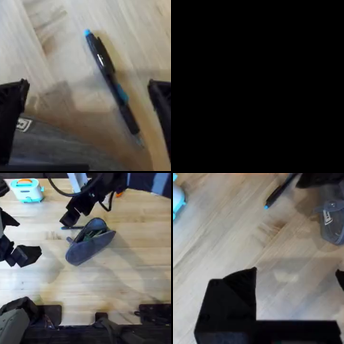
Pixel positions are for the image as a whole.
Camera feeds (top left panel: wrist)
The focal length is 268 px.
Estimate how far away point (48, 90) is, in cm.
32.5
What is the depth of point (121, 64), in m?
0.32
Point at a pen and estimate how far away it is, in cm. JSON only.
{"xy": [109, 79], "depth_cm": 31.2}
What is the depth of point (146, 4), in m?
0.32
